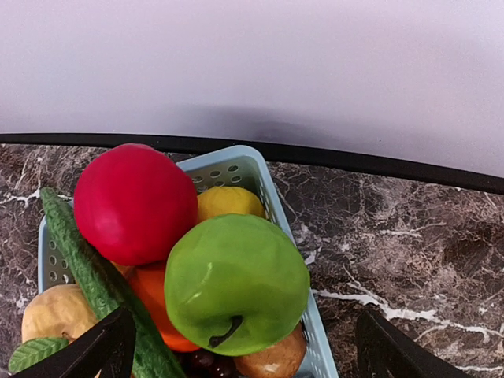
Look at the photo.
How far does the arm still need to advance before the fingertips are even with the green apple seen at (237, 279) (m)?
Roughly 0.020 m

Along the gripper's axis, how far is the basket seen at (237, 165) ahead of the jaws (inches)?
Roughly 5.3 in

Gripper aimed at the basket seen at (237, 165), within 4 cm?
Yes

